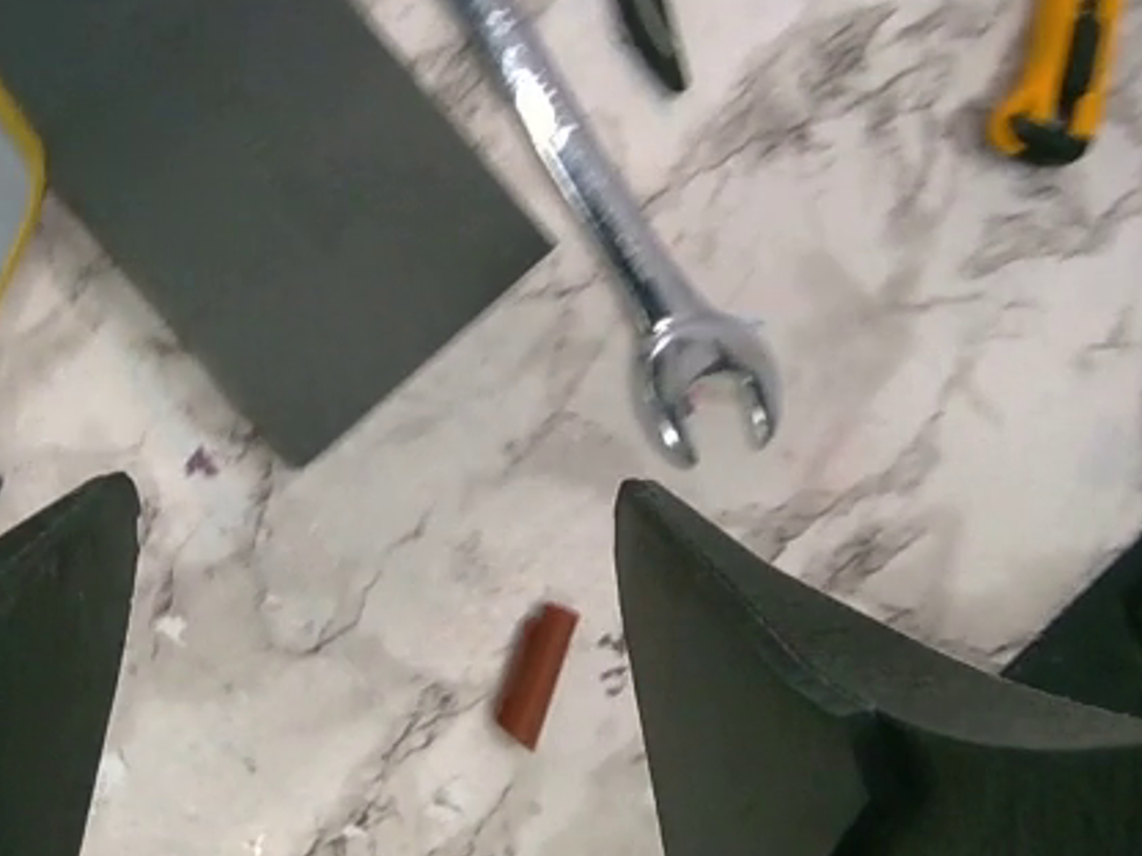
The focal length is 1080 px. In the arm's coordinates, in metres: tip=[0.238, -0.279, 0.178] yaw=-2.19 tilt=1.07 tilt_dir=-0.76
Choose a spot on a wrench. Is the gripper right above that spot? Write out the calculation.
Wrench: at (693, 341)
Going straight down, the gripper lands at: (257, 534)
Gap right in the picture ≈ 0.136 m
Gap up in the picture ≈ 0.061 m
Picture right, in the arm's axes = (cos(yaw), sin(yaw)) = (cos(-2.19), sin(-2.19)) = (-0.580, -0.814)
Picture up, in the arm's axes = (-sin(yaw), cos(yaw)) = (0.814, -0.580)
Move = gap right × picture right + gap up × picture up = 0.136 × (-0.580, -0.814) + 0.061 × (0.814, -0.580) = (-0.029, -0.146) m
New position = tip + move = (0.238, -0.279) + (-0.029, -0.146) = (0.209, -0.425) m
Distance to move = √((-0.029)² + (-0.146)²) = 0.149 m
Lined up (within 0.02 m)? 0.149 ≥ 0.02, so no
